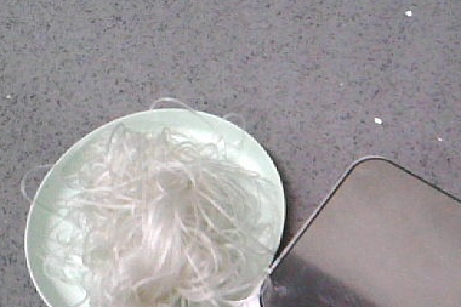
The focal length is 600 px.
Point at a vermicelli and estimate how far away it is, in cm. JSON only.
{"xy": [165, 221], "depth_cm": 37.3}
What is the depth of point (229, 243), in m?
0.391
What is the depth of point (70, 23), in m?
0.539
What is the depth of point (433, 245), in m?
0.396
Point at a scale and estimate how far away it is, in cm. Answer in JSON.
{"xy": [403, 269], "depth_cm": 39.0}
